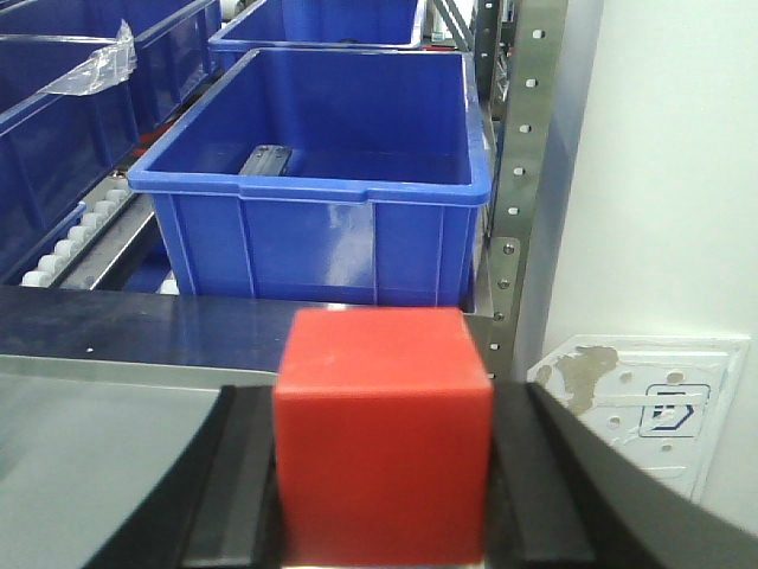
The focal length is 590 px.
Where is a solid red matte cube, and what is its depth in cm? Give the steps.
Location: (383, 391)
Edge pixels: (276, 436), (489, 436)
Size in pixels = 489 − 276 = 213 px
Real size ≈ 3.2 cm
Distance = focal length × real size / size in pixels = 590 × 3.2 / 213 = 8.9 cm
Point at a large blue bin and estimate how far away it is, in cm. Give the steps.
Location: (367, 222)
Edge pixels: (132, 169), (489, 181)
Size in pixels = √((489 − 132)² + (181 − 169)²) = 357 px
Real size ≈ 34.7 cm
Distance = focal length × real size / size in pixels = 590 × 34.7 / 357 = 57.3 cm
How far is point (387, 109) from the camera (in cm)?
97.0
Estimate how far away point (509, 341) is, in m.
0.789
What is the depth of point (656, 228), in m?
0.783
